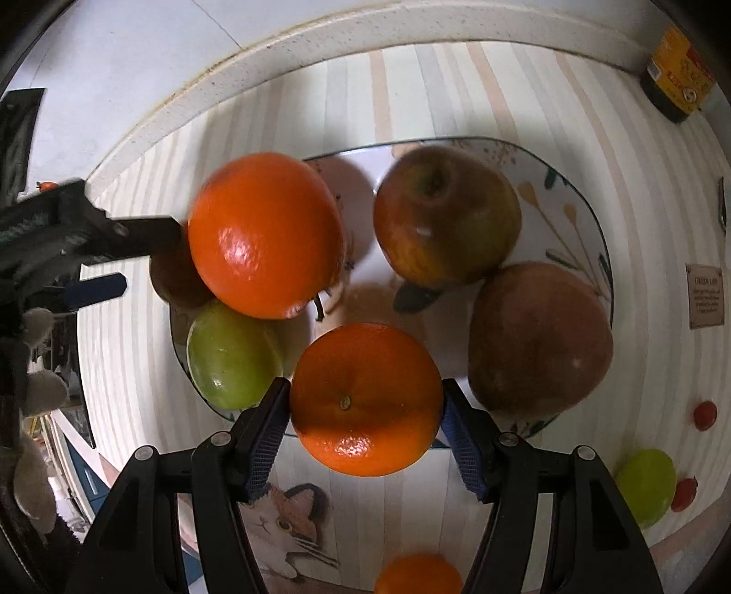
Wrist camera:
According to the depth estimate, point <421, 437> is 9.2 cm from the camera.
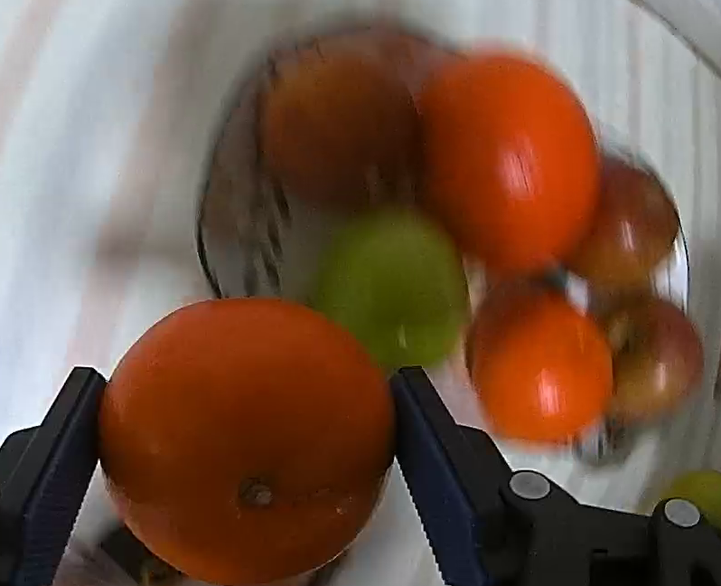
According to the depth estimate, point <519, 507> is 7.5 cm from the camera.
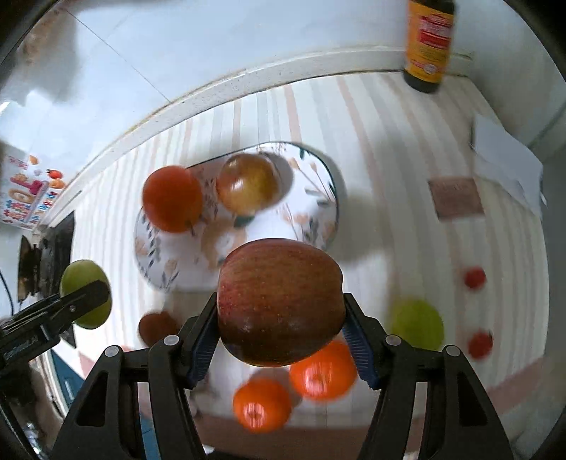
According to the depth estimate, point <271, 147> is 23.1 cm from the camera.
